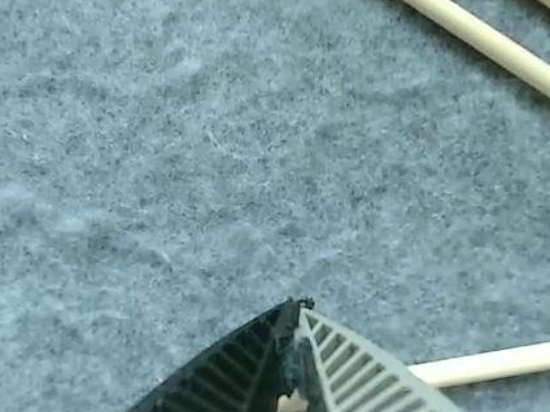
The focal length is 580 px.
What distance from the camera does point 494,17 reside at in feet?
0.44

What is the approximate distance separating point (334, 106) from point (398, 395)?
7.1 cm

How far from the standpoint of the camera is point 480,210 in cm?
12.8

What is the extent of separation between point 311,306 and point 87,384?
5.6 centimetres

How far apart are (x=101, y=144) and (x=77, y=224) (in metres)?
0.02

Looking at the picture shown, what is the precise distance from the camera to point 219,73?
143 millimetres

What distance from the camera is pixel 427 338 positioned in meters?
0.13

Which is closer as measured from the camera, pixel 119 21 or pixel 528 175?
pixel 528 175

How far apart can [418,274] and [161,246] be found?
0.06 metres

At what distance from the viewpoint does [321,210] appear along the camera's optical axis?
0.13m

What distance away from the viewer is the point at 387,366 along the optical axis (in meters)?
0.10

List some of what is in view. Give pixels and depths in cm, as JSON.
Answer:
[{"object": "single chopstick", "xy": [549, 355], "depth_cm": 11.8}]

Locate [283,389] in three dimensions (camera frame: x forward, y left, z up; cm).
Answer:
(11.2, -0.2, -3.5)

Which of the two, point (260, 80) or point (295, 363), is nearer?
point (295, 363)

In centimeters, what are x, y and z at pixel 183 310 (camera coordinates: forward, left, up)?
(13.7, 2.1, -2.4)

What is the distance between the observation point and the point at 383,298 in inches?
5.09

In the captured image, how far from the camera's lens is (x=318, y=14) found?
5.54 inches
